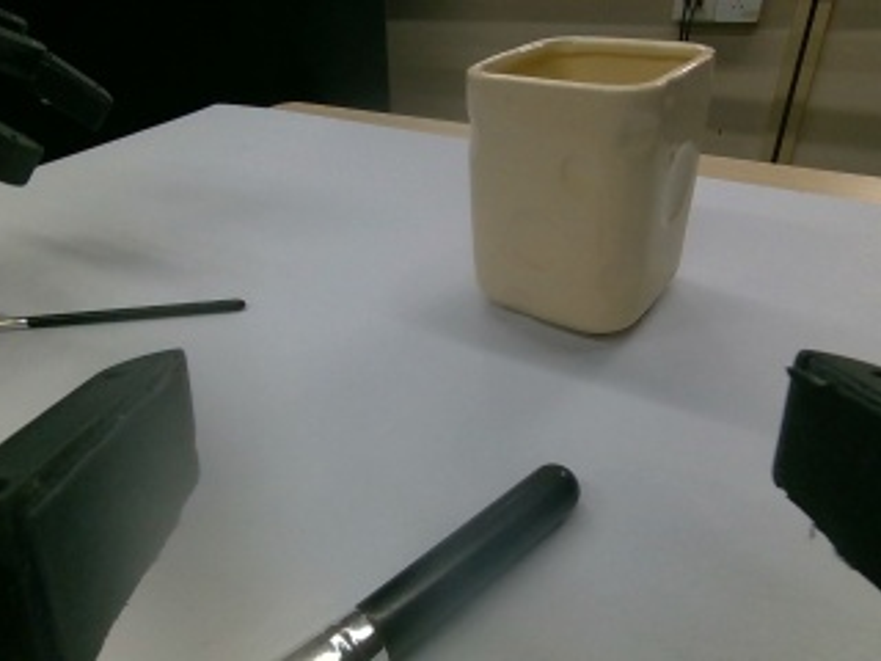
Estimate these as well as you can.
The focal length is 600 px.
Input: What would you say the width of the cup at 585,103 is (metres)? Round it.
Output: About 0.10 metres, judging by the image.
